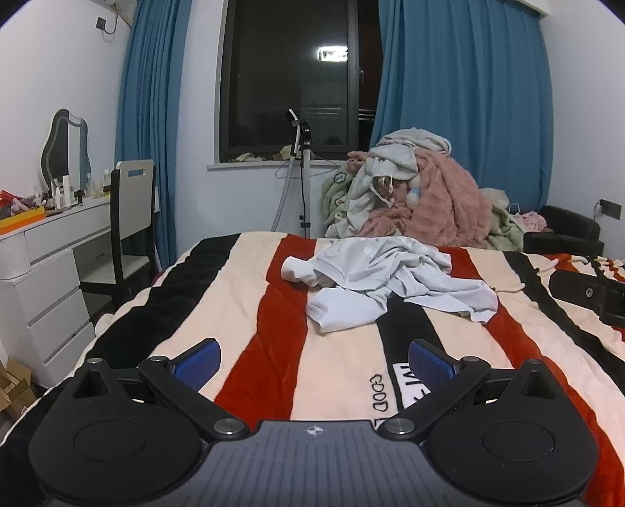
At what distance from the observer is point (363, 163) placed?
133.6 centimetres

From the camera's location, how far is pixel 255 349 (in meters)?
0.371

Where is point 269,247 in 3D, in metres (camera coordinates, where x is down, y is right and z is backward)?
(-0.060, -0.105, -0.704)

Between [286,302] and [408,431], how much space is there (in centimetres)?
43.1

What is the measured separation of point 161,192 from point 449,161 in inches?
67.87

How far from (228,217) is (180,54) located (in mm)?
1225

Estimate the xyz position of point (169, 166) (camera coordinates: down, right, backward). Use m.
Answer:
(-0.703, -0.945, -1.674)

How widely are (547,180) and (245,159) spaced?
2.149 metres

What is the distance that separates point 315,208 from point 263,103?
0.806 m

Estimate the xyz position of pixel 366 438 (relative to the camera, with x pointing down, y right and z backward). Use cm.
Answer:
(3.7, 1.2, -5.6)

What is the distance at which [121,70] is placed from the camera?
4.354 ft

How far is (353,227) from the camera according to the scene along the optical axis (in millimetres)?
1340

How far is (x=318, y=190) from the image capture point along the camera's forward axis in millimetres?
1675

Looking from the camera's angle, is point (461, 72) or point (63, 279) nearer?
point (63, 279)

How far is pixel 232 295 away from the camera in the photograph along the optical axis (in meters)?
0.492

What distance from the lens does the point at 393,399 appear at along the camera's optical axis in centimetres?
29.1

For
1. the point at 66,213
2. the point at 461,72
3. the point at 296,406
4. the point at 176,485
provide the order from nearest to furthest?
the point at 176,485, the point at 296,406, the point at 66,213, the point at 461,72

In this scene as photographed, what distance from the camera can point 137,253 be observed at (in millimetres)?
1769

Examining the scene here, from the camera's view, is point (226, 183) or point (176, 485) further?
point (226, 183)

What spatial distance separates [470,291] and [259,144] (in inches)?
66.03

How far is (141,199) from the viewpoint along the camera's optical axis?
1228mm

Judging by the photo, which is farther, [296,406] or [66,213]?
[66,213]

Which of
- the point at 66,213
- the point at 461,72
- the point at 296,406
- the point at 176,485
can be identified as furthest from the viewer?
the point at 461,72
